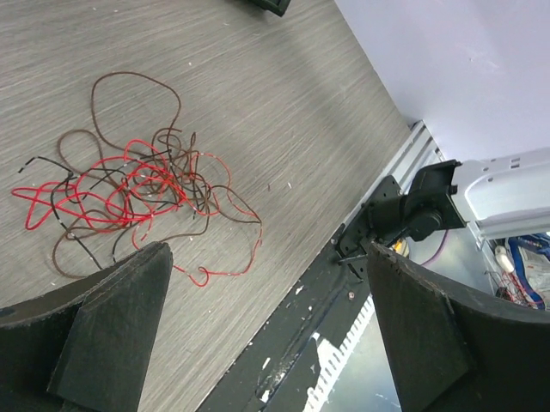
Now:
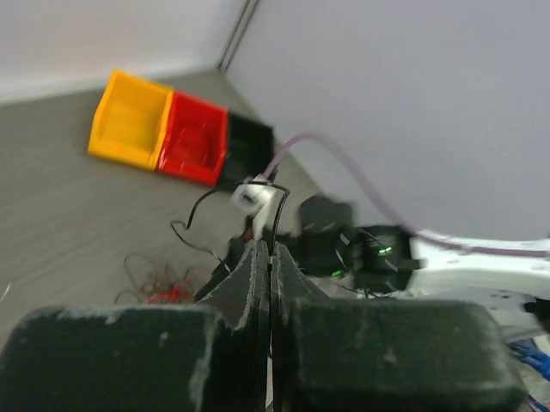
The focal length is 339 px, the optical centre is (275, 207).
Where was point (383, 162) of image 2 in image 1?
out of view
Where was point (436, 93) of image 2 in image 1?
out of view
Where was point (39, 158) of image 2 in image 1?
out of view
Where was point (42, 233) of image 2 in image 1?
out of view
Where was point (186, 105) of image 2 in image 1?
out of view
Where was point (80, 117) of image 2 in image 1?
out of view
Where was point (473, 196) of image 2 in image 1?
out of view
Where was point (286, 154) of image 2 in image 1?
out of view
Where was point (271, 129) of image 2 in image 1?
out of view
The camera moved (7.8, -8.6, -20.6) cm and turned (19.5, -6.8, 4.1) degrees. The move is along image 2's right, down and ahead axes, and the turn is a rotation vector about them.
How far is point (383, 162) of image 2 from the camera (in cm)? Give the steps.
Same point in image 1: out of view, so can't triangulate
Estimated depth ≈ 81.8 cm
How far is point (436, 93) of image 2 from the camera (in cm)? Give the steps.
Same point in image 1: out of view, so can't triangulate
Estimated depth ≈ 68.6 cm
